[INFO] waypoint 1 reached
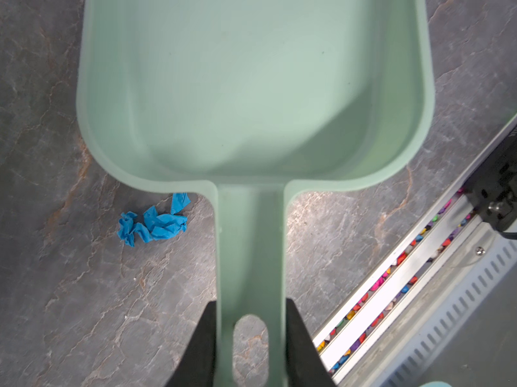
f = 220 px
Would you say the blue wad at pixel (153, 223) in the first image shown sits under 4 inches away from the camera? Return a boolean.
False
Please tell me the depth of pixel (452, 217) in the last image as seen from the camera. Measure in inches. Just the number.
10.3
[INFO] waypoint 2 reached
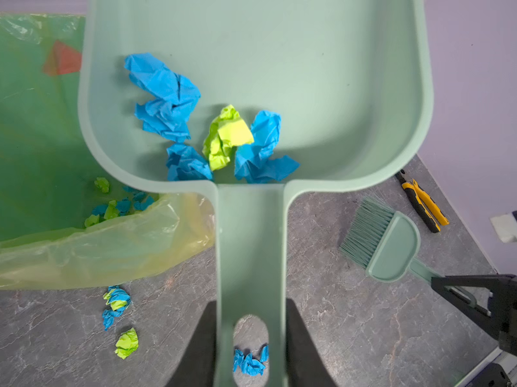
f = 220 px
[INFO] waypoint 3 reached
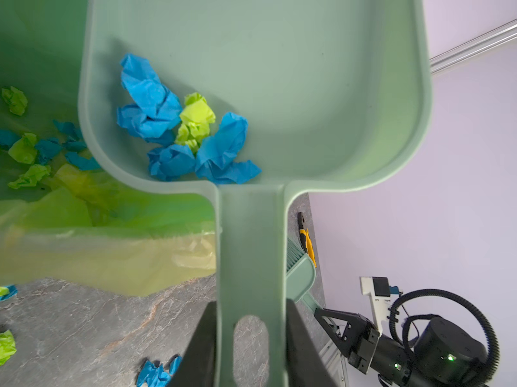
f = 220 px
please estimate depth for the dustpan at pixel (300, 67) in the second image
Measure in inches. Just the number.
4.8
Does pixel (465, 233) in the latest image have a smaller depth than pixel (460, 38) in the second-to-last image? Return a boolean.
False
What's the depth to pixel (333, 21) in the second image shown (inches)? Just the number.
4.7
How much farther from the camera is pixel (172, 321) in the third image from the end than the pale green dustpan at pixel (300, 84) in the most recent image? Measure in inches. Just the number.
3.2
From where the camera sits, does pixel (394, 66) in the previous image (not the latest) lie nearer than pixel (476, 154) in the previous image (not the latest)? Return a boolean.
True
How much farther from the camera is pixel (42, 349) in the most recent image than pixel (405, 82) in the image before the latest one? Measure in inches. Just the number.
5.1
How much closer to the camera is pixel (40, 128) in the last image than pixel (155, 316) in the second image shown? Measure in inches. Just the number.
3.8
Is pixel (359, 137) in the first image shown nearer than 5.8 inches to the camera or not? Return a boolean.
True
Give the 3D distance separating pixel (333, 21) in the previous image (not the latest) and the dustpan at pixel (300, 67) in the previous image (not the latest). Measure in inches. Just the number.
1.1
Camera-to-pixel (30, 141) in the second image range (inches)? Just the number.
10.3
